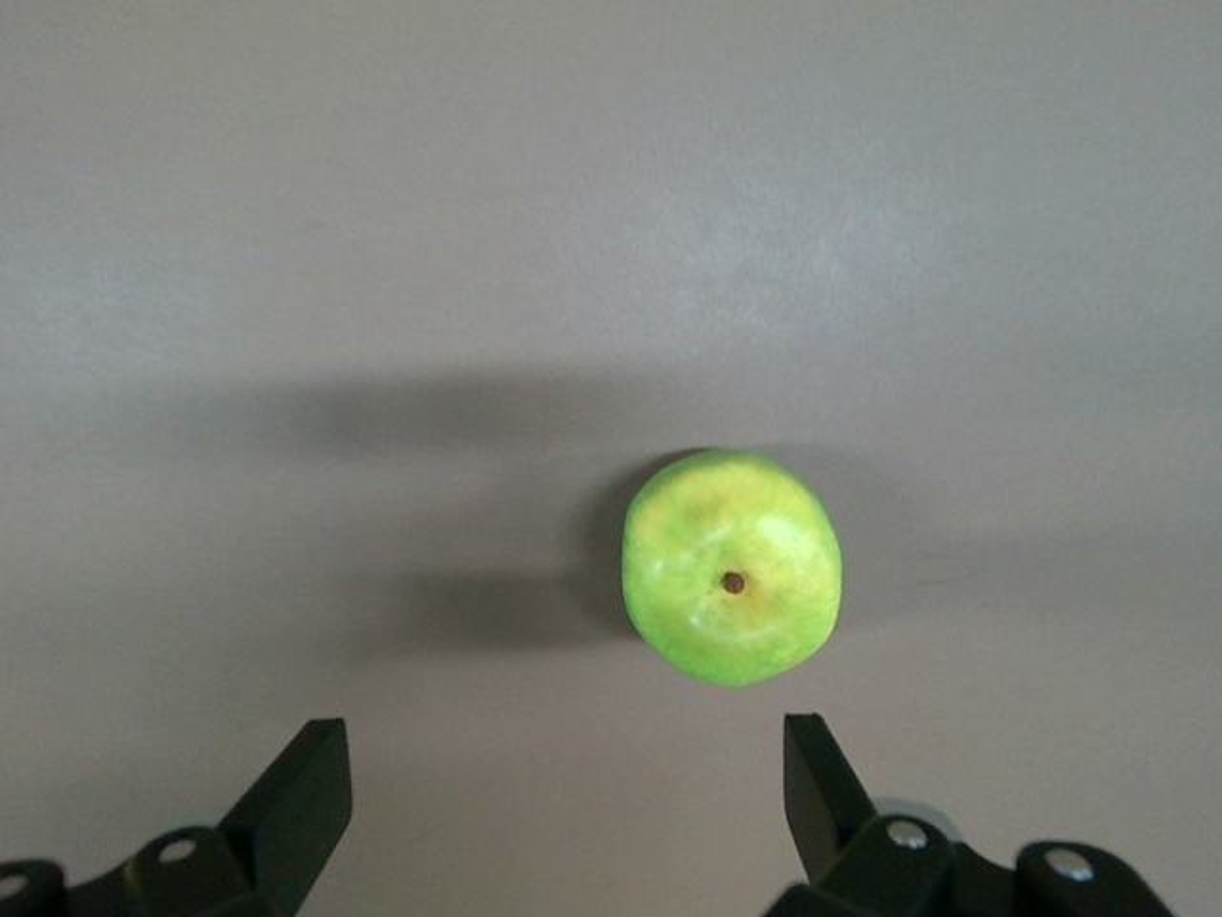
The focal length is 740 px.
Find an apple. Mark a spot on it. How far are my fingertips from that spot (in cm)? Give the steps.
Where the fingertips would meet: pixel (566, 730), depth ≈ 16.4 cm
Apple: pixel (732, 564), depth ≈ 23.7 cm
Ahead = object depth - fingertip depth = 23.7 - 16.4 = 7.3 cm
Right of the fingertips ≈ 4.8 cm
Down from the fingertips ≈ -2.7 cm
Straight-line distance = sqrt(ahead^2 + right^2 + down^2) = sqrt(7.3^2 + 4.8^2 + (-2.7)^2) = 9.1 cm
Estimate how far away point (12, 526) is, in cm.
30.4
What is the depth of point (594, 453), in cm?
29.4
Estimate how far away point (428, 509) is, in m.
0.300
